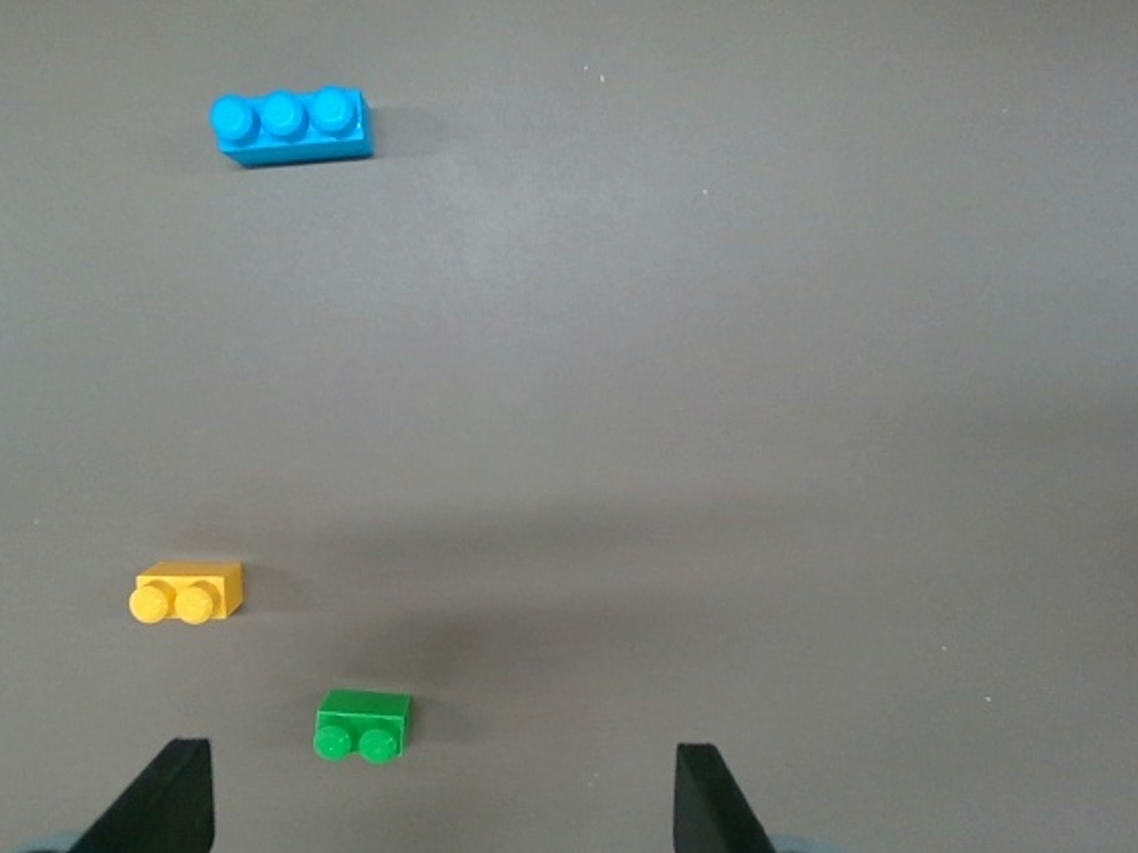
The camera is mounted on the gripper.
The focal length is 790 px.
A gripper closing on the green two-stud brick at x=366, y=726 needs an opening of about 6.5cm.
Seen from the camera, the blue three-stud brick at x=292, y=124 lies at a depth of 48.9cm.
The picture puts the green two-stud brick at x=366, y=726 at a depth of 55.4cm.
The scene depth at the yellow block at x=188, y=595 is 53.6cm.
